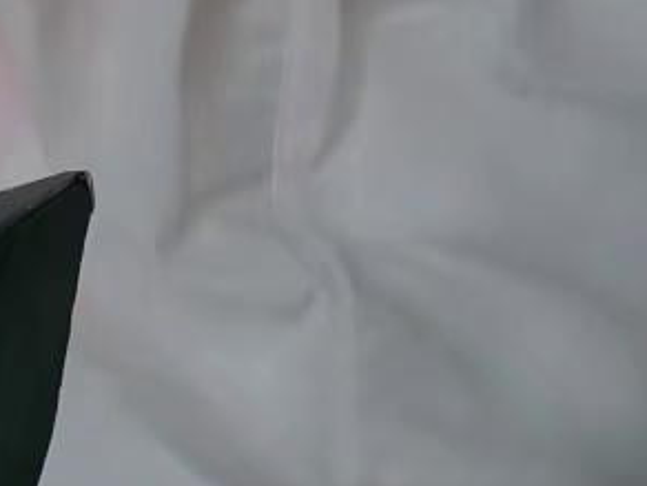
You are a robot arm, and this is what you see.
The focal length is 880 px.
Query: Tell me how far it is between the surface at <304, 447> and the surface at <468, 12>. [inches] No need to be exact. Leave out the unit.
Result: 5
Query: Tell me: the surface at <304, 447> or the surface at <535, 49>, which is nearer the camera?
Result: surface at <304, 447>
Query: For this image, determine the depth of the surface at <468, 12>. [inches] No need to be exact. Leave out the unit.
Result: 10
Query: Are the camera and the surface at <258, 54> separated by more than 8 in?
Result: Yes
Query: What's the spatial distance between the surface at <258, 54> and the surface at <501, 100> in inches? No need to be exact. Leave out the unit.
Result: 3
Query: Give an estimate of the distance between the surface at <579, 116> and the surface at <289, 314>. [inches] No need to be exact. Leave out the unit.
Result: 4
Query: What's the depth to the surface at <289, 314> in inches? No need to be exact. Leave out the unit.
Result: 9
